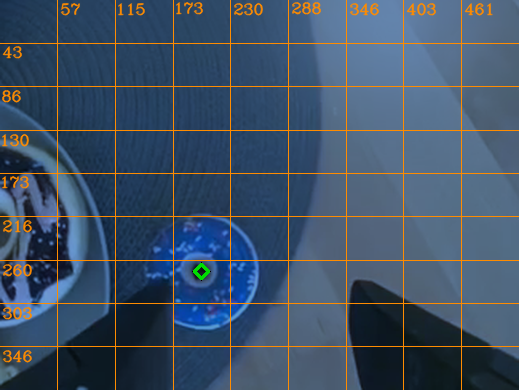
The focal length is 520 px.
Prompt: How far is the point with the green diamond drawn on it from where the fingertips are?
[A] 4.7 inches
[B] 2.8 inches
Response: A

